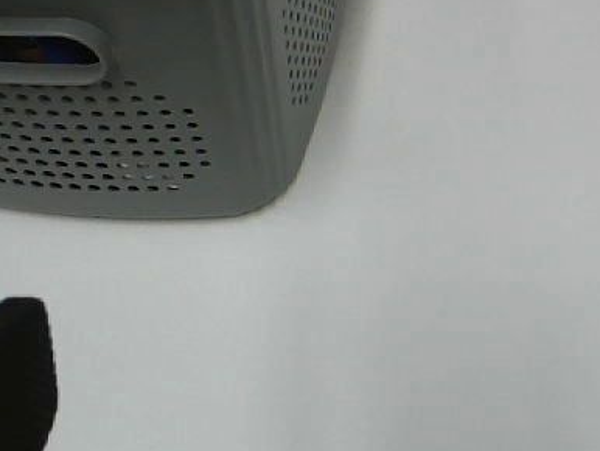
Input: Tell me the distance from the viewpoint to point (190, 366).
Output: 39.0 centimetres.
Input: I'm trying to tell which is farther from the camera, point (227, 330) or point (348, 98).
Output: It's point (348, 98).
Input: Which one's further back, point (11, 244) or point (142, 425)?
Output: It would be point (11, 244).
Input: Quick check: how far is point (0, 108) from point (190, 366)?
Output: ~15.0 centimetres
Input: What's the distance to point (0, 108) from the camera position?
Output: Looks like 35.7 centimetres.
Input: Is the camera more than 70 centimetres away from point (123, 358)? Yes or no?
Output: No
